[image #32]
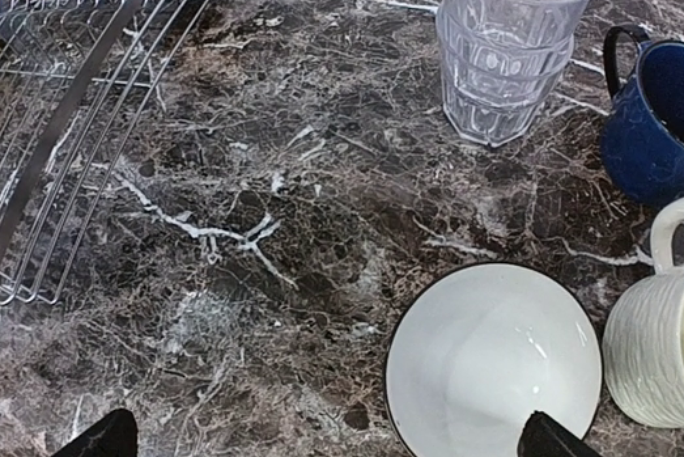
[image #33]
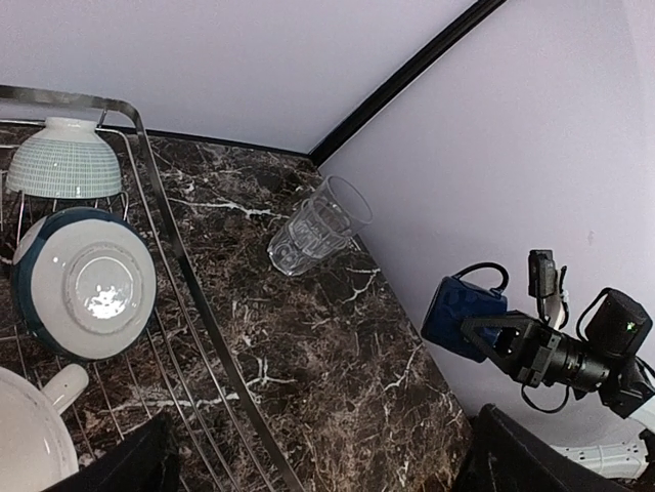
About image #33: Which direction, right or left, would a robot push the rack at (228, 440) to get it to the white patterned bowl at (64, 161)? left
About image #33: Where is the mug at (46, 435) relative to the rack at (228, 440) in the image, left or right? left
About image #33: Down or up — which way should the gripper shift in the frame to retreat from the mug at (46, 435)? up
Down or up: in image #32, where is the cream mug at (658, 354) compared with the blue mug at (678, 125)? down
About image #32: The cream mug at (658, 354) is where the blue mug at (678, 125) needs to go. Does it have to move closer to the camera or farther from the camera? closer
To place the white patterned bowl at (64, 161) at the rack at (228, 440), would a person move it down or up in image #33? down
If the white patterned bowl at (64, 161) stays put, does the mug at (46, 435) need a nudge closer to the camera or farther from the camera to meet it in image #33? farther
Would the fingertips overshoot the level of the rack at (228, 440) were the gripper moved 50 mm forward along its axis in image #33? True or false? false
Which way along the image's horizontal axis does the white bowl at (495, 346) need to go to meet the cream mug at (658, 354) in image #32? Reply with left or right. right
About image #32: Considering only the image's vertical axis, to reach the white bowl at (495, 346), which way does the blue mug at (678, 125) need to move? down
